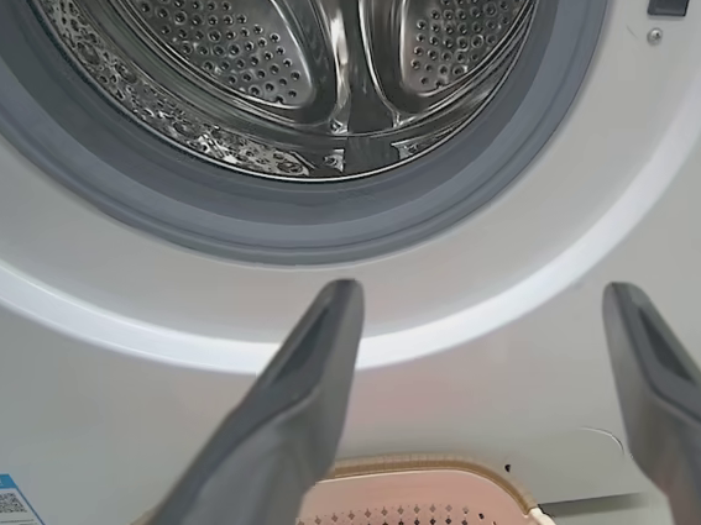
Estimate the camera's range to the point at 90,457. [centimeters] -> 43.9 cm
Estimate the camera's range to the point at 484,505. [centimeters] -> 40.8 cm
Estimate the camera's range to the point at 142,137. [centimeters] -> 37.6 cm
Estimate the camera's range to the point at 6,382. [centimeters] -> 39.4 cm
Estimate the camera's range to the point at 441,15. [centimeters] -> 52.4 cm
